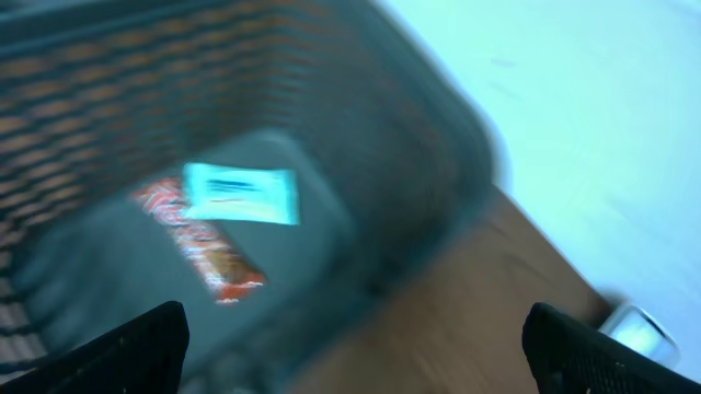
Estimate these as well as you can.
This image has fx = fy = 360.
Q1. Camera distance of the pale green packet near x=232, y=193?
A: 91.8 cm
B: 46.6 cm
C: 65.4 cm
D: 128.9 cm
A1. B

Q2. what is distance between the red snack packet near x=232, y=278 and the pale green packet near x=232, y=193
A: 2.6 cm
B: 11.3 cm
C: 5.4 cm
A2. B

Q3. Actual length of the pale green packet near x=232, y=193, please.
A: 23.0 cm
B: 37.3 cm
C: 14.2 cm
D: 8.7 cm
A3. C

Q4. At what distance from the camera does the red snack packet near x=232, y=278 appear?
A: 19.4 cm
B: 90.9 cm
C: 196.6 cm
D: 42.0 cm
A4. D

